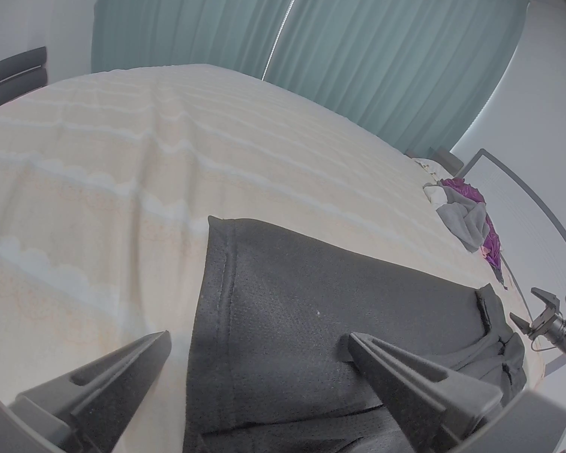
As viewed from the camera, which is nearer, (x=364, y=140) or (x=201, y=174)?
(x=201, y=174)

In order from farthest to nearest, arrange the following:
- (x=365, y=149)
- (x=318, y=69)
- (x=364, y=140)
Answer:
(x=318, y=69) → (x=364, y=140) → (x=365, y=149)

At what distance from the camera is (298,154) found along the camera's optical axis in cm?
28.1

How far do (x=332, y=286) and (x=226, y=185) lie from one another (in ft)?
0.377

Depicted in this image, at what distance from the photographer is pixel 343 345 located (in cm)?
9.6

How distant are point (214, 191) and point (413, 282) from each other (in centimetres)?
19.8

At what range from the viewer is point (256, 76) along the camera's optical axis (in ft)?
3.936

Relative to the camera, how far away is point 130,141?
146mm

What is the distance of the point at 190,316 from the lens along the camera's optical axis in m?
0.081

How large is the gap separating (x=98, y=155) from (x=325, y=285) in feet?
0.695

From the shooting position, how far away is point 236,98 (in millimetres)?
402

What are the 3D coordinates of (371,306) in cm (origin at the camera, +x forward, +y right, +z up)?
(12.4, 6.3, -5.4)

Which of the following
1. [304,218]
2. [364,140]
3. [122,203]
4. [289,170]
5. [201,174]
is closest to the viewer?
[122,203]

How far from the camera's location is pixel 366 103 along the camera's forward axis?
1305mm

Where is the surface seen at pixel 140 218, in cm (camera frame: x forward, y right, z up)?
(10.2, -8.8, 0.6)

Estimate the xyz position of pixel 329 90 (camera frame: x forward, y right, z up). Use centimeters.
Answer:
(126.8, 35.7, 99.6)

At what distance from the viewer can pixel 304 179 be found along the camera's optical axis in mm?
230

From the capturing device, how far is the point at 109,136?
14.1cm

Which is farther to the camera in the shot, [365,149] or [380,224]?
[365,149]

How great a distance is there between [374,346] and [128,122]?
296 mm

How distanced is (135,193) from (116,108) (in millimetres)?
202

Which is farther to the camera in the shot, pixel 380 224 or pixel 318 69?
pixel 318 69

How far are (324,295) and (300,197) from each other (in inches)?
4.34
